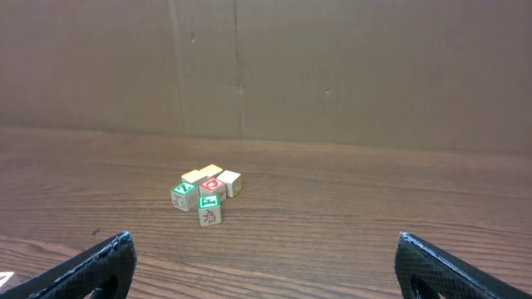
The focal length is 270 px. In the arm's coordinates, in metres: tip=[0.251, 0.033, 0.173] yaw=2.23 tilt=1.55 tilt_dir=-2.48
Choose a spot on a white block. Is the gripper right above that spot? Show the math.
White block: at (231, 178)
Where the gripper would land: below the image
Gap right in the image ≈ -0.056 m
Gap up in the image ≈ 0.300 m
Image right, in the arm's axes = (cos(yaw), sin(yaw)) = (cos(2.23), sin(2.23)) = (-0.612, 0.790)
Image up, in the arm's axes = (-sin(yaw), cos(yaw)) = (-0.790, -0.612)
Move = gap right * image right + gap up * image up = -0.056 * (-0.612, 0.790) + 0.300 * (-0.790, -0.612) = (-0.203, -0.228) m
New position = tip + move = (0.251, 0.033) + (-0.203, -0.228) = (0.048, -0.195) m
Length of the move = sqrt((-0.203)^2 + (-0.228)^2) = 0.305 m
Lined up (within 0.02 m)? 0.305 >= 0.02, so no
